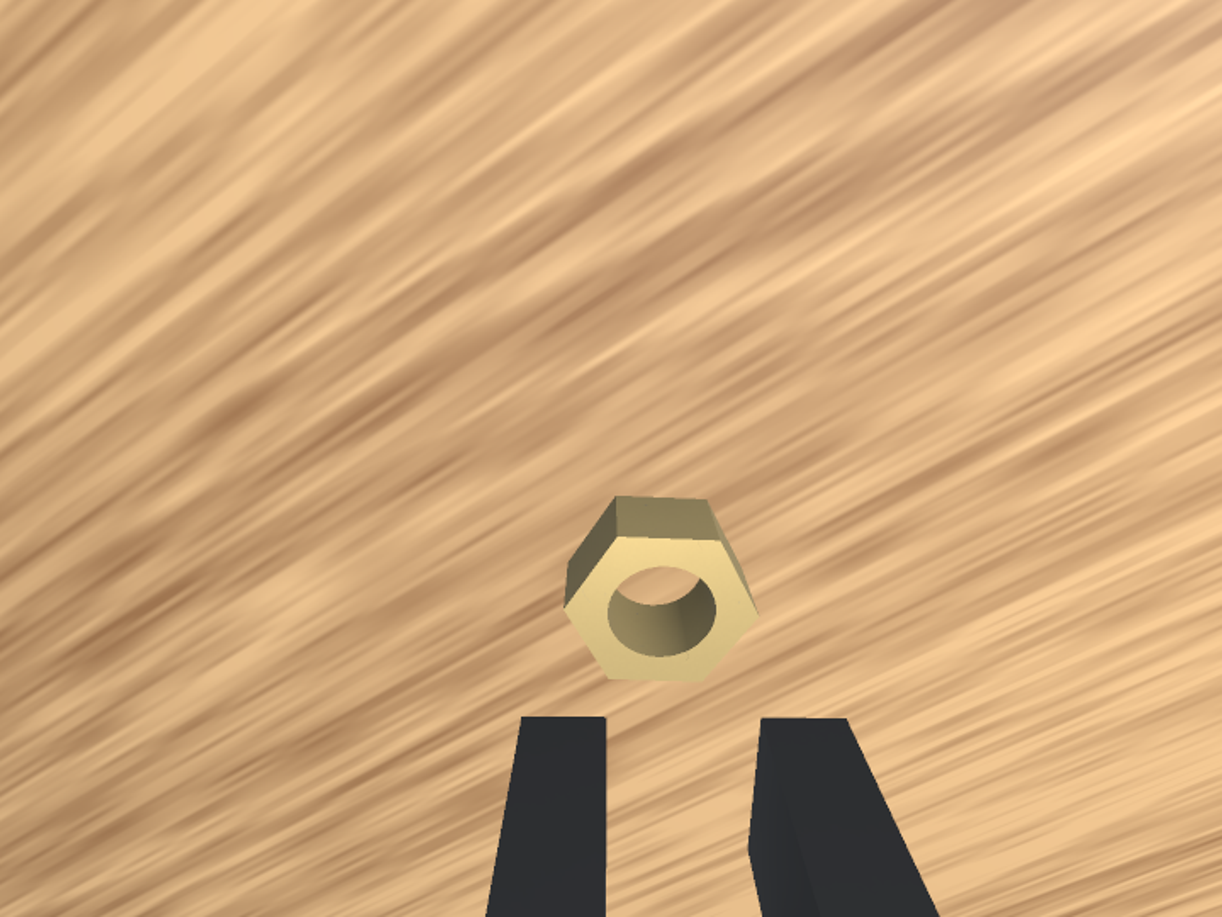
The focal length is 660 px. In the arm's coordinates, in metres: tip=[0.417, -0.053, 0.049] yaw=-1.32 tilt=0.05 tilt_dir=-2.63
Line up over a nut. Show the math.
Nut: pixel (667, 627)
Where the gripper would land: (653, 577)
Error right in the image ≈ 0.003 m
Error up in the image ≈ -0.007 m
Image right, in the arm's axes = (cos(yaw), sin(yaw)) = (cos(-1.32), sin(-1.32)) = (0.248, -0.969)
Image up, in the arm's axes = (-sin(yaw), cos(yaw)) = (0.969, 0.248)
Move = error right * image right + error up * image up = 0.003 * (0.248, -0.969) + (-0.007) * (0.969, 0.248) = (-0.006, -0.005) m
New position = tip + move = (0.417, -0.053) + (-0.006, -0.005) = (0.411, -0.058) m
Length of the move = sqrt((-0.006)^2 + (-0.005)^2) = 0.008 m
Lined up to begin with (within 0.02 m)? 0.008 < 0.02, so yes
